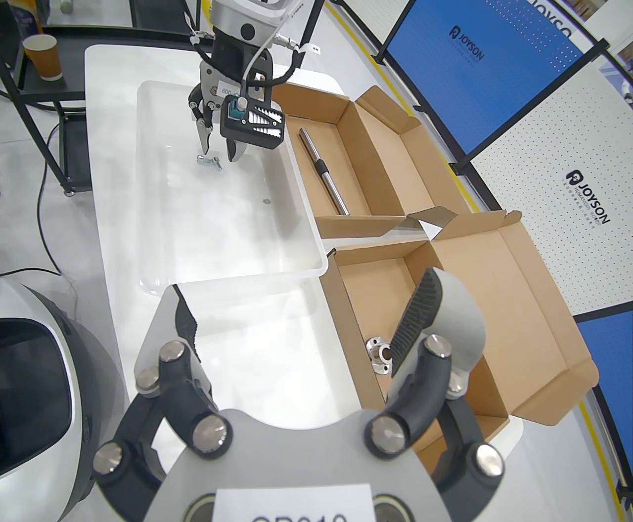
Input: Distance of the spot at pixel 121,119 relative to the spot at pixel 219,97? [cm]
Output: around 19.9 cm
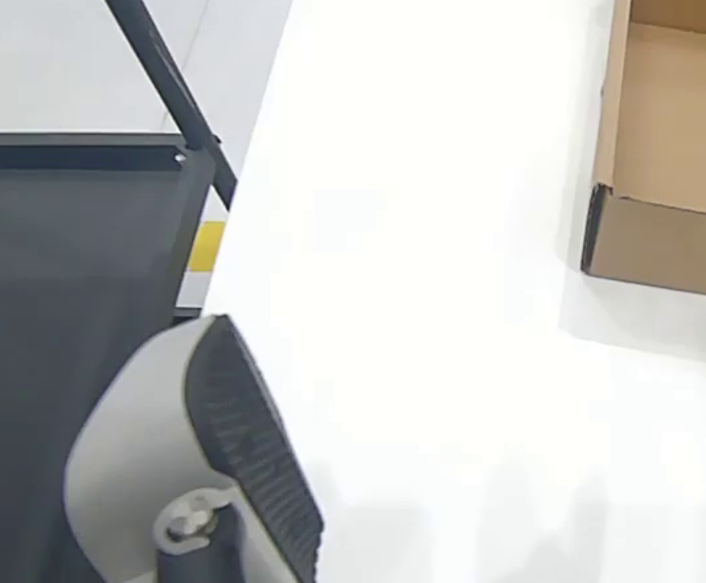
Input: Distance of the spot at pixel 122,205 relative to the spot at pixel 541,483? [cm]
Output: around 53.0 cm
